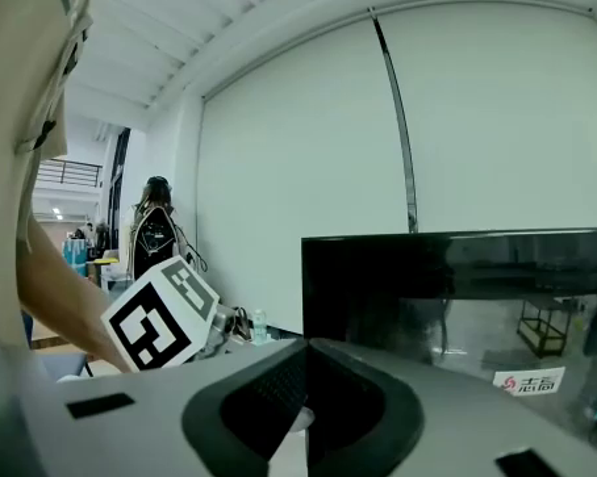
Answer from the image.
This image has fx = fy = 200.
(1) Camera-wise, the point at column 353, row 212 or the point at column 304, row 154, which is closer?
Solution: the point at column 353, row 212
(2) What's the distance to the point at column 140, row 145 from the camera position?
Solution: 2.318 m
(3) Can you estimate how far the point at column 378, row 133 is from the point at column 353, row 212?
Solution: 0.421 m
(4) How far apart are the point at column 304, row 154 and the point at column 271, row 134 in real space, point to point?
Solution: 0.329 m
